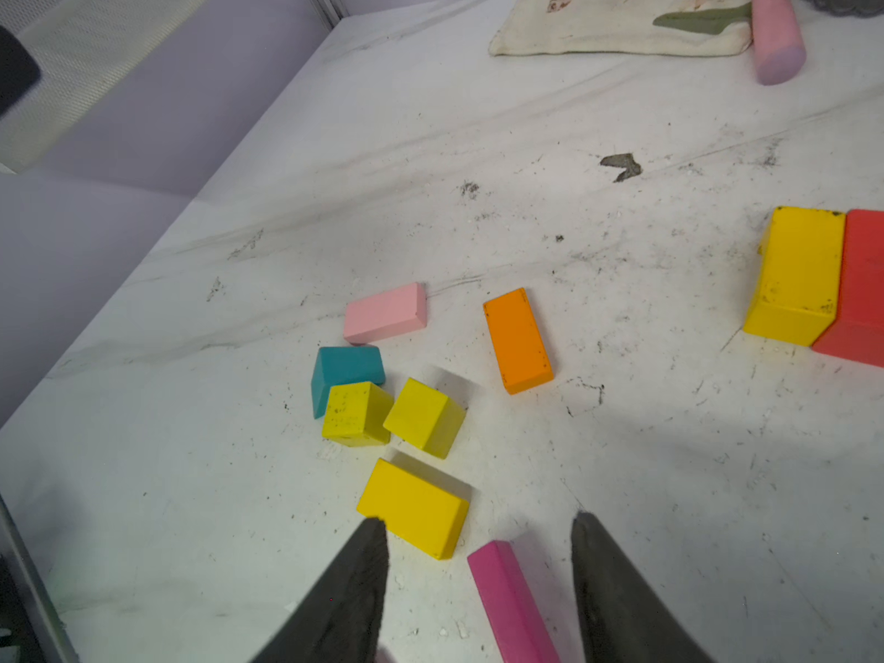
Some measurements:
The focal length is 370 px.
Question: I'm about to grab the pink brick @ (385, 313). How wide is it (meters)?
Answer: 0.032

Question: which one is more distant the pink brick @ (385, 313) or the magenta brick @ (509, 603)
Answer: pink brick

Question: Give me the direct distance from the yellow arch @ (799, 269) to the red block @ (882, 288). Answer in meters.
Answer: 0.029

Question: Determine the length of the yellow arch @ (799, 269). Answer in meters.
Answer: 0.063

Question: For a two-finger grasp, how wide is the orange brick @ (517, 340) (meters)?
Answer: 0.028

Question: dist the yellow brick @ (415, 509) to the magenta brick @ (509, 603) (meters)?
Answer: 0.064

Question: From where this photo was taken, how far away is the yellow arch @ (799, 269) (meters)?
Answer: 0.174

